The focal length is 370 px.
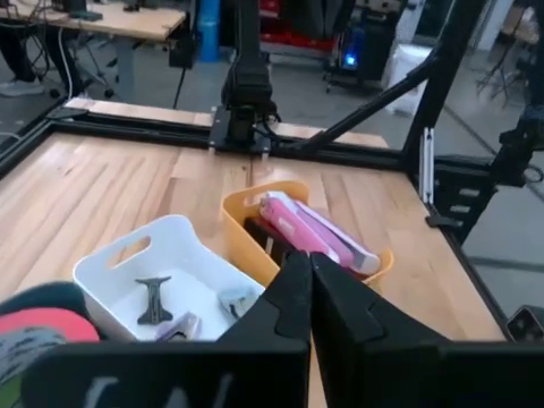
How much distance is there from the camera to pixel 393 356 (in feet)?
0.16

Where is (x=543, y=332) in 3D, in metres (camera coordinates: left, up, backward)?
(-0.306, -0.145, -0.404)

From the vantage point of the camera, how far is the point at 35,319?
0.991 feet

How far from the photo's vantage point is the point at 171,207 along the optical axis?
0.58 m

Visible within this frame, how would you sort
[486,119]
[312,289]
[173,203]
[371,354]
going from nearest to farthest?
[371,354]
[312,289]
[173,203]
[486,119]

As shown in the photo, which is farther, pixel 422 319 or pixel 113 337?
pixel 422 319

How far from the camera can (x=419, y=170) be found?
29.03 inches

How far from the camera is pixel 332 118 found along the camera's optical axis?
334.1 centimetres

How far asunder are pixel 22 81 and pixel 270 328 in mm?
3575

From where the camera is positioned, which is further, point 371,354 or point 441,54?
point 441,54

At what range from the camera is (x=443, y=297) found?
1.632 feet

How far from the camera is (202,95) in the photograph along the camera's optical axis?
10.740 ft

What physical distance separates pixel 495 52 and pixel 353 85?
2056mm

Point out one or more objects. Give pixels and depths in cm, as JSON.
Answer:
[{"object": "stapler", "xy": [315, 231], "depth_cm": 45.5}]

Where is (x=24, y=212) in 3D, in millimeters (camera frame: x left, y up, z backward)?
(353, -12, -524)

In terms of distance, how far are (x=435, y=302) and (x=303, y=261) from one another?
0.46 meters

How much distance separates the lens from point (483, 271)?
1.86 meters

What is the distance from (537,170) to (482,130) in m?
3.13
